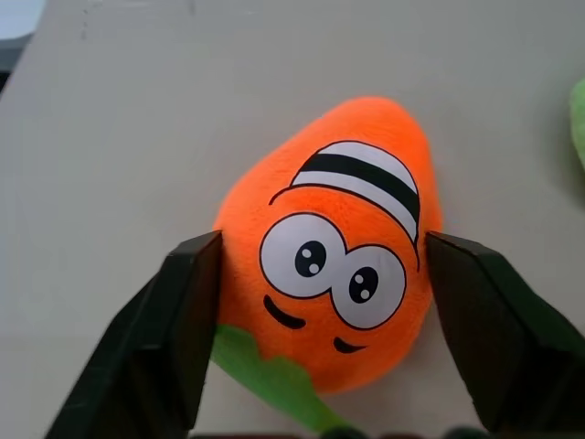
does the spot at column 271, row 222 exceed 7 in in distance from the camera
no
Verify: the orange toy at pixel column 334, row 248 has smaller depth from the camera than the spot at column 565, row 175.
yes
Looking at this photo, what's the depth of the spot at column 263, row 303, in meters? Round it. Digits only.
0.09
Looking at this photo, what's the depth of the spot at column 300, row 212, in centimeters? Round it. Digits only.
9
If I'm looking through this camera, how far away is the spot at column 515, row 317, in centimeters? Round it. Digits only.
6
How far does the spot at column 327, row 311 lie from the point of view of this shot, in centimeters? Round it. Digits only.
9
